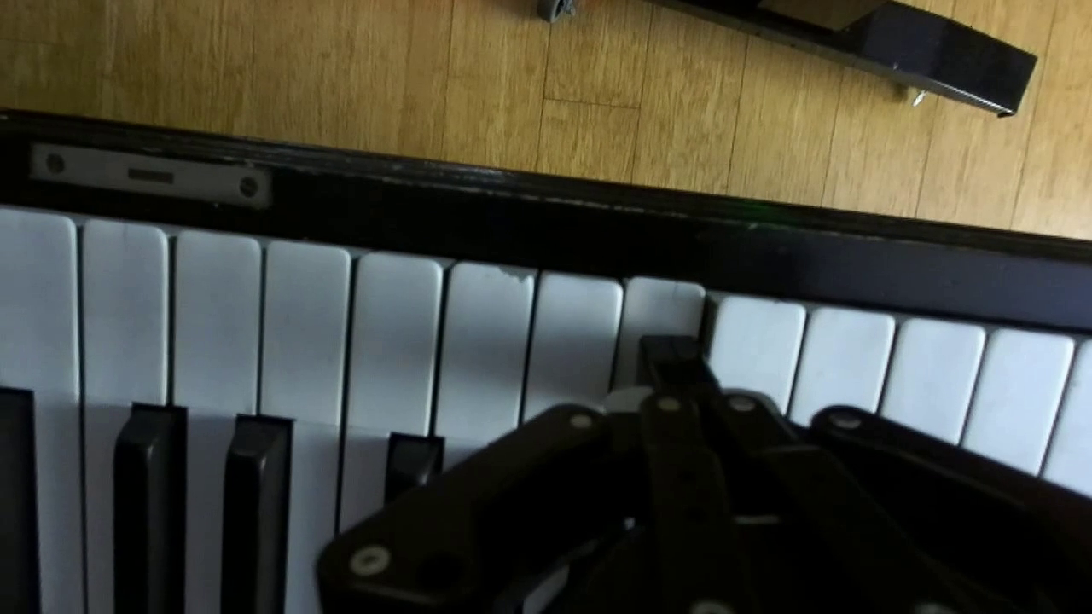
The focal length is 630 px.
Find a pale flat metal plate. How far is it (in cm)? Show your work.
Location: (150, 175)
Endpoints: (32, 159), (270, 189)
Size in pixels = √((270 − 32)² + (189 − 159)²) = 240 px
Physical size ≈ 6.8 cm
Distance from the camera = focal length × physical size ÷ size in pixels = 630 × 6.8 ÷ 240 = 17.9 cm
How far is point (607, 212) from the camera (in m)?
0.174
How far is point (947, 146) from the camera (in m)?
0.877
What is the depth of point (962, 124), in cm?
87.3
